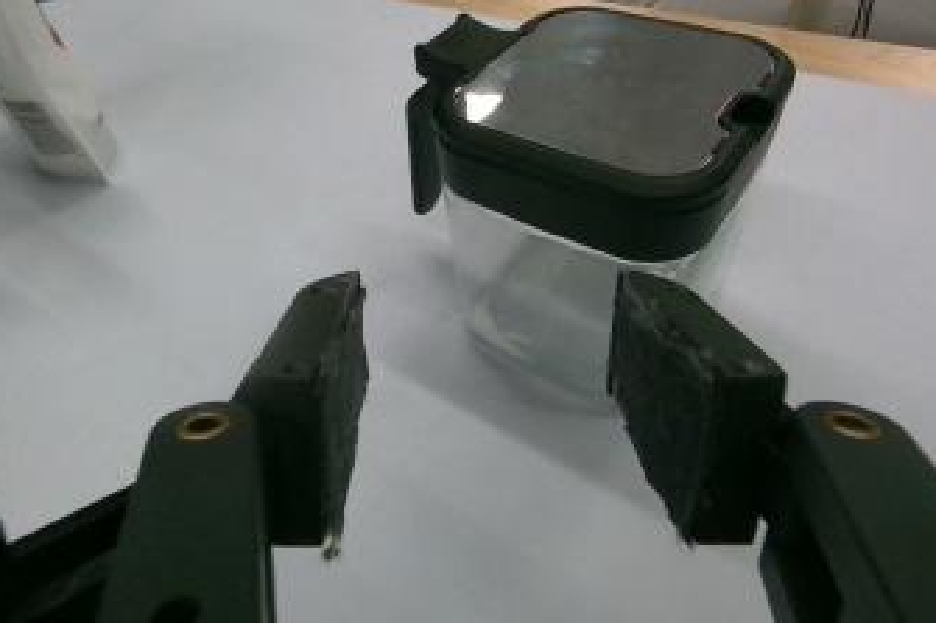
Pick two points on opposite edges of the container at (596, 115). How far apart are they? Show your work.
Actual size ≈ 11.6 cm
Edges: (542, 396), (614, 12)
Size in the image = sqrt((614 - 542)^2 + (396 - 12)^2) = 391 px
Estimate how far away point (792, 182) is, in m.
0.246
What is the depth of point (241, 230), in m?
0.265
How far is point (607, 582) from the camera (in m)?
0.154
